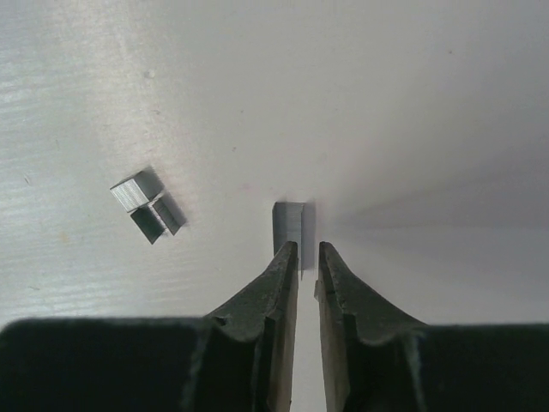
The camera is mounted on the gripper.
The range from the camera to the spot at pixel (369, 293) is 9.0 cm.
The spot at pixel (247, 259) and the spot at pixel (422, 151) differ in depth, and the closer of them is the spot at pixel (422, 151).
In this image, the depth of the spot at pixel (145, 139) is roughly 15.7 cm.
In this image, the depth of the spot at pixel (200, 222) is roughly 17.1 cm.
From the lens, the spot at pixel (58, 228) is about 18.6 cm away.
